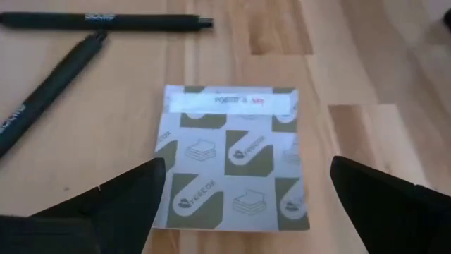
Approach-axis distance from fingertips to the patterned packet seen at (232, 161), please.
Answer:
0.7 centimetres
